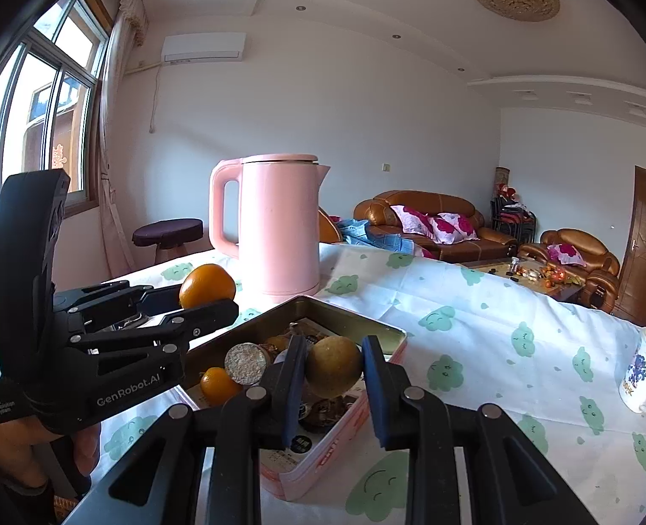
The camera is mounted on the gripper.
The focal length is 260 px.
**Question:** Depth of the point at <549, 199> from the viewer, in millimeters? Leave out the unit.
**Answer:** 2811

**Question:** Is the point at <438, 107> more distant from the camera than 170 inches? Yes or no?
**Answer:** No.

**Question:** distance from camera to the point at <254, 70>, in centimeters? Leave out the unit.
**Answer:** 198.5

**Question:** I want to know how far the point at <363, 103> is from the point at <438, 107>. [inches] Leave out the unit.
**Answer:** 49.2

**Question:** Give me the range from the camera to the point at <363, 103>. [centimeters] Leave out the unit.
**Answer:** 251.6

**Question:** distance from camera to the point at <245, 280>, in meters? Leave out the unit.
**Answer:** 0.430

